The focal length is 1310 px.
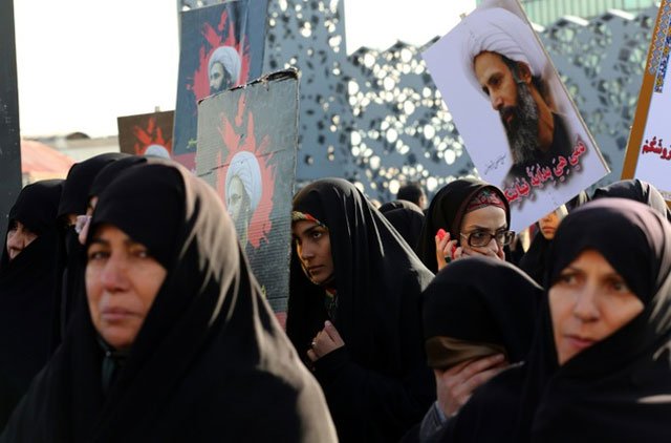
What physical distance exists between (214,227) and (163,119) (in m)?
4.31

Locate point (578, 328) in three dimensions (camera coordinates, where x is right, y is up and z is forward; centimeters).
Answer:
(44, -19, 238)

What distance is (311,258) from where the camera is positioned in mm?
3926

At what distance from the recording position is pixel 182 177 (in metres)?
2.49

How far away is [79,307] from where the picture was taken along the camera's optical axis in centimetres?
261

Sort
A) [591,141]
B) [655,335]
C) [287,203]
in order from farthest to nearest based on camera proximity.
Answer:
1. [591,141]
2. [287,203]
3. [655,335]

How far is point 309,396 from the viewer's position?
249 centimetres

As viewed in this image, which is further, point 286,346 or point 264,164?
point 264,164

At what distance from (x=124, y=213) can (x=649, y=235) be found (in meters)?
0.98

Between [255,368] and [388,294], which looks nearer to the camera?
[255,368]

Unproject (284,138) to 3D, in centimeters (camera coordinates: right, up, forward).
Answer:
(-14, 23, 363)

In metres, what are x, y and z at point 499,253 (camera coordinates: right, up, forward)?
(0.52, -0.10, 4.16)

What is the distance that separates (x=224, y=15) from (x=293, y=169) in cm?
160

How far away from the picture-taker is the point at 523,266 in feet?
18.5

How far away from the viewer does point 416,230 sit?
18.9 ft

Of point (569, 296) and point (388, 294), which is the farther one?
point (388, 294)

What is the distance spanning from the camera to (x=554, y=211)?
15.5 feet

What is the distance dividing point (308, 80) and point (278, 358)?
1612cm

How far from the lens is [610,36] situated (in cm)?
1839

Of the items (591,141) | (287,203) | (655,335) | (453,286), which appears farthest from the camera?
(591,141)

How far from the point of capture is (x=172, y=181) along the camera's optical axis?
8.16 feet

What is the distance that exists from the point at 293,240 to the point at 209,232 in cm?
159

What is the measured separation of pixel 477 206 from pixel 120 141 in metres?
3.15
